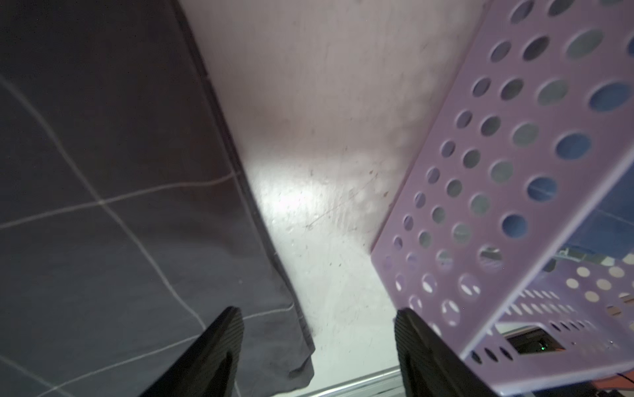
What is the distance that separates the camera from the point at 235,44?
92 millimetres

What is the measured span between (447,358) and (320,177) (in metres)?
0.091

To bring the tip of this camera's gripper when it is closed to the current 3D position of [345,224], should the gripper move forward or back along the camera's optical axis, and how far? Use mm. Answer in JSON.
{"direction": "forward", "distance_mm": 52}

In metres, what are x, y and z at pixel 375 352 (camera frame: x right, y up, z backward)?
(0.062, -0.154, -0.233)

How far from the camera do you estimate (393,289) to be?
0.448 feet

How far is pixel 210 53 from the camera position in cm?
9.1

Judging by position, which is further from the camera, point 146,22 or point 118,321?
point 118,321

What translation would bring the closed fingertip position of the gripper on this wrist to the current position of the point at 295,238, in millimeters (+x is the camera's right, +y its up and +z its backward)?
(-14, 25, -47)

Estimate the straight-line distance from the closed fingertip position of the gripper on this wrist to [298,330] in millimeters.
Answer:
78

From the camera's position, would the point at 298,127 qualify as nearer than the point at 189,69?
No

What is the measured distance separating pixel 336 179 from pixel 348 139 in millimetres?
23

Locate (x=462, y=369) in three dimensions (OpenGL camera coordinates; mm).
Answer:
(41, -45, -62)

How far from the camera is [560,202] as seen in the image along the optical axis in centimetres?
7.1

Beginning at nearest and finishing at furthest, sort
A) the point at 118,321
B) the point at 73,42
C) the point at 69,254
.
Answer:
the point at 73,42 < the point at 69,254 < the point at 118,321

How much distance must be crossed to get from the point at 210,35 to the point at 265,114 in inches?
1.36

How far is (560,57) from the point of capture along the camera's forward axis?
0.076 metres

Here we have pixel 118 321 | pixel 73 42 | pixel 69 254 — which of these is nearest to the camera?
pixel 73 42

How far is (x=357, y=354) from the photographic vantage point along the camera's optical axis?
8.88 inches

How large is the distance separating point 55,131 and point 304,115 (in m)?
0.096

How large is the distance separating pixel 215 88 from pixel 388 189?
10.9 cm

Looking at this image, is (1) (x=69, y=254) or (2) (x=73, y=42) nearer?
(2) (x=73, y=42)

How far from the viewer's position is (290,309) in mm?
149

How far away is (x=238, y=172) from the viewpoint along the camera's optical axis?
113 millimetres

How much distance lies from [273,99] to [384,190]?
0.085m

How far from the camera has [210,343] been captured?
0.238 feet

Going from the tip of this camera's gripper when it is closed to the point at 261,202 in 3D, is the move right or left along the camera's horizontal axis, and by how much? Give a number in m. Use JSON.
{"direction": "left", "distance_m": 0.032}

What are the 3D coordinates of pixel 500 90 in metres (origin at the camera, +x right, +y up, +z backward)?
(0.079, 0.043, -0.096)
